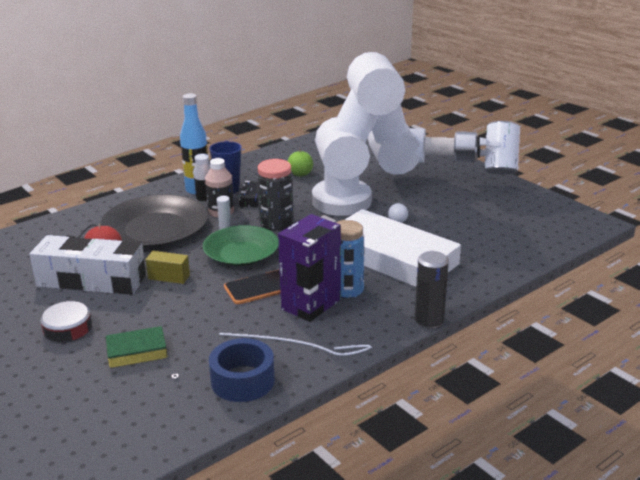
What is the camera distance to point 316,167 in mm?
2058

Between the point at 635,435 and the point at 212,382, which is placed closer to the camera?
the point at 212,382

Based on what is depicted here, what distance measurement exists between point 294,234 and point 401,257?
10.12 inches

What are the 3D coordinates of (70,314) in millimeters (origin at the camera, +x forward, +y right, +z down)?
(1450, -440, 131)

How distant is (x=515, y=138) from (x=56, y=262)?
1.019 metres

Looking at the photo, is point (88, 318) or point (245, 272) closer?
point (88, 318)

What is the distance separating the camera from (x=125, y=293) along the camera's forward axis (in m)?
1.565

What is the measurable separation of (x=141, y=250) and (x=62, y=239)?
0.520ft

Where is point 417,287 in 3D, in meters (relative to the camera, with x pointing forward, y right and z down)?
(1.436, 0.170, 0.083)

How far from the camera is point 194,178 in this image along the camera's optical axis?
6.078 ft

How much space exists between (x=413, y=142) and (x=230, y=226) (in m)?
0.460

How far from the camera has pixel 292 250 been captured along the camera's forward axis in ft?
4.694

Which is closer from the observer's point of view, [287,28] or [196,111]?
[196,111]

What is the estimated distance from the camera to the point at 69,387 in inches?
52.42

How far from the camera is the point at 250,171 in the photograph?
204.2 cm

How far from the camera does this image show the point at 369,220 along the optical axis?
171.7 centimetres

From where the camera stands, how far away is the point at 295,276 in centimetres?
145.4
